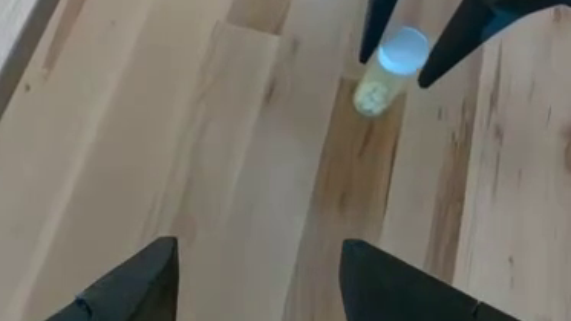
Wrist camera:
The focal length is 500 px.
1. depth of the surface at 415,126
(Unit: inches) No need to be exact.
The camera is 13 inches from the surface at 415,126.
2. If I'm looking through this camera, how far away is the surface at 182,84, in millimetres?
About 312 millimetres from the camera.
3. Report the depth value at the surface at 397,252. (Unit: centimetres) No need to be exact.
About 29 centimetres.
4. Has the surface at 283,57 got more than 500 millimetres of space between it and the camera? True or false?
false
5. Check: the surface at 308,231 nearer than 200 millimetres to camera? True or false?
false
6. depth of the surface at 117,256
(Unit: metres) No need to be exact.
Close to 0.27 metres.
